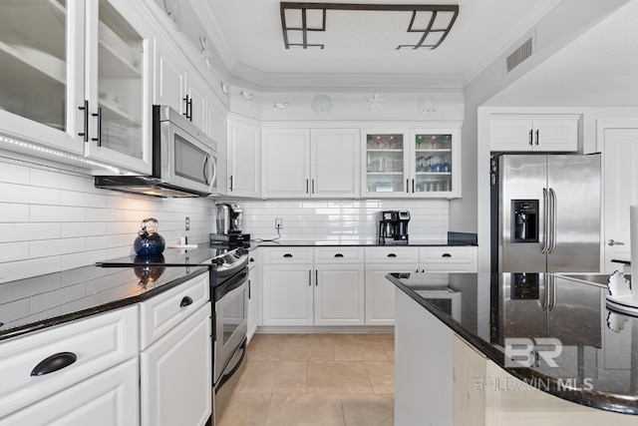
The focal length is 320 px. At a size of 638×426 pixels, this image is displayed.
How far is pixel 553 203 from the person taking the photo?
292cm

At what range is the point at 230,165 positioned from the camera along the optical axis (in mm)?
3211

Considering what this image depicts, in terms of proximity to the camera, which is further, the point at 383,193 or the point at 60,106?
the point at 383,193

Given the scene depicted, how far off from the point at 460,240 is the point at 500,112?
1.34m

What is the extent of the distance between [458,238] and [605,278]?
6.59 feet

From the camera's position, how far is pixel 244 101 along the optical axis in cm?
331

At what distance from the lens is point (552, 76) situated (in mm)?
2467

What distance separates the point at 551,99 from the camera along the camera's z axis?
2938 millimetres

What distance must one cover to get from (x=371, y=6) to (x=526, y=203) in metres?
2.16

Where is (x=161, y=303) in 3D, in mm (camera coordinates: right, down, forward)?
(-598, 345, 1229)

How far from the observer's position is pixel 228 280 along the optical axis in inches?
79.2

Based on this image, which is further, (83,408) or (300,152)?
(300,152)

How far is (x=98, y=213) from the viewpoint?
5.63 feet

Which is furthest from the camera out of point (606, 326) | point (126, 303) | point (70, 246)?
point (70, 246)

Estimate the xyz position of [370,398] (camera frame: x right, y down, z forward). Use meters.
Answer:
(0.33, 1.20, 2.09)

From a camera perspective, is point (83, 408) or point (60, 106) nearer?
point (83, 408)

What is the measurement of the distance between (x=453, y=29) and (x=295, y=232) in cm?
246

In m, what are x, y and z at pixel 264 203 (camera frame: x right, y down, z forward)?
(-0.63, -0.11, 3.72)

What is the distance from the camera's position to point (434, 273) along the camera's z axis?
1.50m

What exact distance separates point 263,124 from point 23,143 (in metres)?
2.58

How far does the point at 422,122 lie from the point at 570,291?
2.67 metres

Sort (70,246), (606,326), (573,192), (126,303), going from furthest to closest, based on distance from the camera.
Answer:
(573,192) → (70,246) → (126,303) → (606,326)

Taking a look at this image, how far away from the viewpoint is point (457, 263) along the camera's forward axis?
319 centimetres
